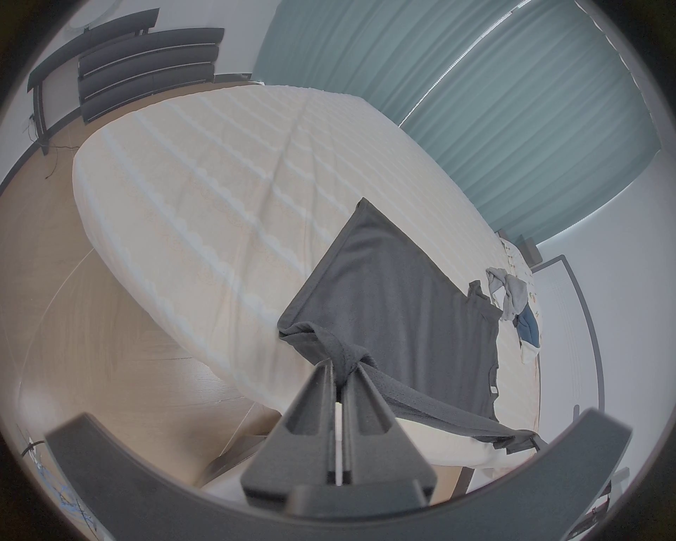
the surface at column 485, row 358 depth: 35.9 centimeters
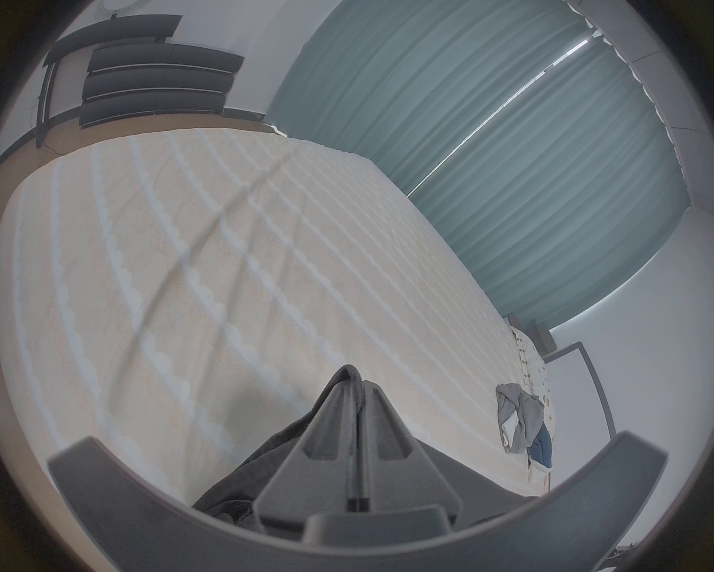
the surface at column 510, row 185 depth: 102.7 centimeters
